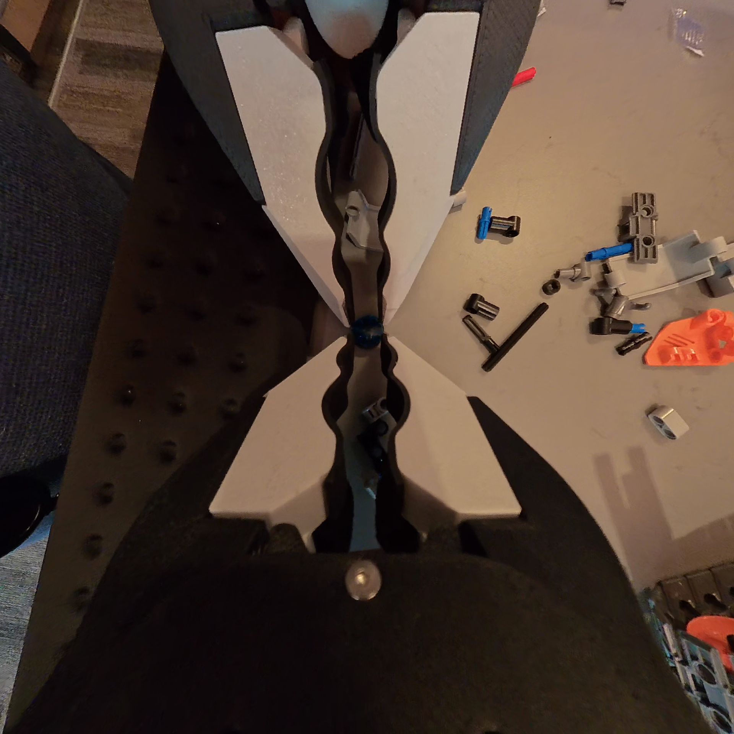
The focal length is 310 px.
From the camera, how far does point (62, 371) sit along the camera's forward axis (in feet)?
0.42

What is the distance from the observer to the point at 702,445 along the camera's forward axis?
0.15 m

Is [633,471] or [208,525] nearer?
[208,525]

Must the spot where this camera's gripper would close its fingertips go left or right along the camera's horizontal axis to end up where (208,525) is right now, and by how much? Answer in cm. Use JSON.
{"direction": "left", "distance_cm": 3.2}

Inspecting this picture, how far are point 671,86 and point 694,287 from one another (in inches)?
4.66

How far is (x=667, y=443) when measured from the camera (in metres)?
0.15

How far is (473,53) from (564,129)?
0.449 ft

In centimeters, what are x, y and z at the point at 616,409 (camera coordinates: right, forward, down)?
(12.6, 15.6, 2.2)

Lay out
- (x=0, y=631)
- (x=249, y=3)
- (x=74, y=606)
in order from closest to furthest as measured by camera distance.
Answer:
(x=249, y=3)
(x=74, y=606)
(x=0, y=631)

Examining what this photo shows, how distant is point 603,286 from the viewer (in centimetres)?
16.3

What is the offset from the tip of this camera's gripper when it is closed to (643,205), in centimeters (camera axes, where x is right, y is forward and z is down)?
(14.3, 0.8, -6.9)

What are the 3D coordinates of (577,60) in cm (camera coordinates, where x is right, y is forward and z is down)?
(12.2, 17.8, -17.8)

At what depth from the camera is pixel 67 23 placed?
1.44 meters

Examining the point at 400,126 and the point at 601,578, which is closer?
the point at 601,578

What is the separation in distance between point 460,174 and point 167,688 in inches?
5.11

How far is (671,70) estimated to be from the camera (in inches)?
6.96

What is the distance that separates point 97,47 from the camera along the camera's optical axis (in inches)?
56.35

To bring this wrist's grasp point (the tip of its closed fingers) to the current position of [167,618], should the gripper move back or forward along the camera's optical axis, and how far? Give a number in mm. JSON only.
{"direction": "back", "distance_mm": 108}

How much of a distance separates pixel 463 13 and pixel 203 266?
5.04 inches

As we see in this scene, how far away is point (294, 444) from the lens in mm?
78

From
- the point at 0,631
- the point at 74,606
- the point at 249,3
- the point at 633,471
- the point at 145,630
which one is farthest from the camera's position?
the point at 0,631

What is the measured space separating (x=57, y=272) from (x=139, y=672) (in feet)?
0.47

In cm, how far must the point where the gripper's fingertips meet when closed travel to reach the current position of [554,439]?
10.6

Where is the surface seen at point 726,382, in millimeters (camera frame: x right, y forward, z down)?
(183, 156, 8)

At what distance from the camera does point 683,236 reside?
0.505ft

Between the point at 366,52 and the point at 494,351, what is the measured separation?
128 millimetres

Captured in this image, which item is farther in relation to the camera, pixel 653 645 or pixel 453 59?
pixel 453 59
